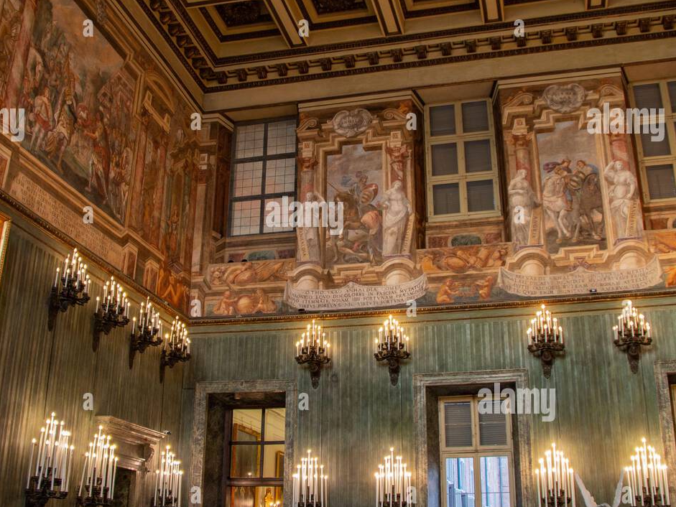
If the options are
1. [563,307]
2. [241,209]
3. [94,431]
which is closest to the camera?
[94,431]

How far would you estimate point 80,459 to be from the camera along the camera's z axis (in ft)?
34.0

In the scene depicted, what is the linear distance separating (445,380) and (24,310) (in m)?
6.70

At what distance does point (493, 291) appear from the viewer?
13.3 metres

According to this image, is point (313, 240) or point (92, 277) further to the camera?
point (313, 240)

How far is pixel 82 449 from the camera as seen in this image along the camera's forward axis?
34.4 feet

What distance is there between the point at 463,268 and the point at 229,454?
17.2ft

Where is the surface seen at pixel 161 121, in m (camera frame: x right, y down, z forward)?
(-3.17, -2.38, 13.96)

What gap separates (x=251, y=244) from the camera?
49.4ft

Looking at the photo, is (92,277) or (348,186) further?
(348,186)

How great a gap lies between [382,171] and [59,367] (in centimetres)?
705

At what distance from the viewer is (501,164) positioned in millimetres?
14674

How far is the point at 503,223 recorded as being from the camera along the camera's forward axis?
1430cm

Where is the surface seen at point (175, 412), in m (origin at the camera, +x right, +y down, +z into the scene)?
(-2.77, 2.72, 13.25)

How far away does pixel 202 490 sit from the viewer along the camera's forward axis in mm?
12913

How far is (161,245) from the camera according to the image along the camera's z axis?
13451 millimetres

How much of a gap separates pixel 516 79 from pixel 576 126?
4.71 feet

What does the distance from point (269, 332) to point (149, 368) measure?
229 centimetres

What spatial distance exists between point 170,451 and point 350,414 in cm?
302

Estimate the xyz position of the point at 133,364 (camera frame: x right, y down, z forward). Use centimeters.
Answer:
(-317, 172, 1199)

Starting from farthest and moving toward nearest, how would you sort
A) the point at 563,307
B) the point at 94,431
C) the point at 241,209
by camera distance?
the point at 241,209 > the point at 563,307 > the point at 94,431

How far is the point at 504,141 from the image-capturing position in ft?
47.5
